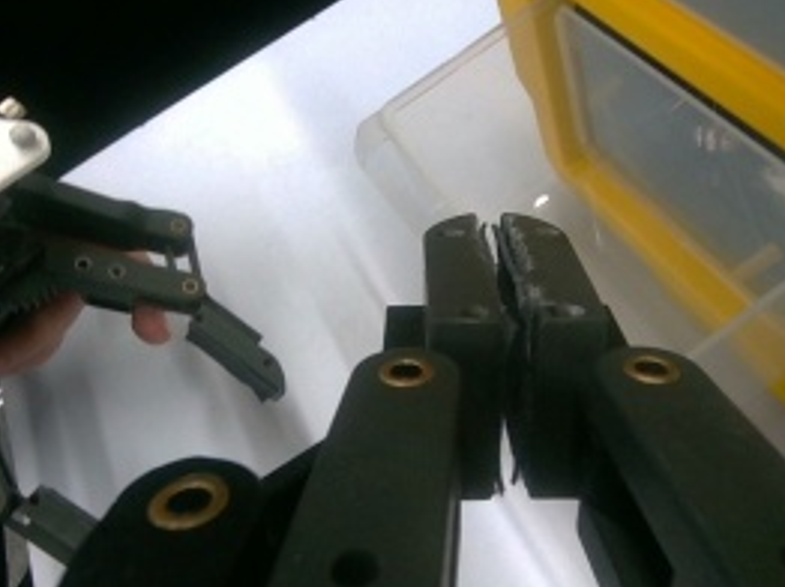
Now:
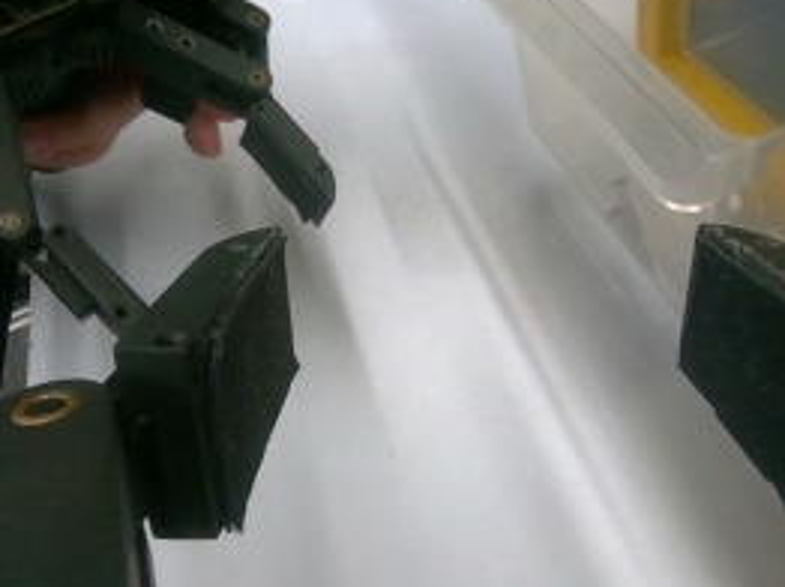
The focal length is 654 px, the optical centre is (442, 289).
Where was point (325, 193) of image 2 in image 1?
[274, 384]
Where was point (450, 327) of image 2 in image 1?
hidden
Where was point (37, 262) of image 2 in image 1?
[20, 525]
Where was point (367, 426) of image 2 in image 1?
hidden
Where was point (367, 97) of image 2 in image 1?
[300, 213]
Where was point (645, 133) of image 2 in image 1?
hidden
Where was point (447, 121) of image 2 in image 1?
[380, 233]
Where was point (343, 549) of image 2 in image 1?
out of view
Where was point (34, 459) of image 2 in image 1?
on the gripper
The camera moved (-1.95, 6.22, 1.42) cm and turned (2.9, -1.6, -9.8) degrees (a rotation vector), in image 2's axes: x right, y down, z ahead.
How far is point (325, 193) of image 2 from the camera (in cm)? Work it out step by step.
Match in image 1: (274, 384)
Lens distortion: small
Without the rotation = (274, 384) rotated by (-2.9, 1.6, 9.8) degrees = (276, 389)
Disparity in y = 389 - 193 = 196 px
Pixels from centre = 389 - 289 = 100 px
Depth = (focal length × move down - pixels from centre × move ahead) / disparity = (654 × 6.22 - 100 × 1.42) / 196 = (4067.88 - 142) / 196 = 3925.88 / 196 = 20.0 cm
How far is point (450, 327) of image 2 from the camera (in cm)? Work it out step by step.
Match in image 1: hidden, so can't triangulate
Depth by eye ≈ 23.6 cm
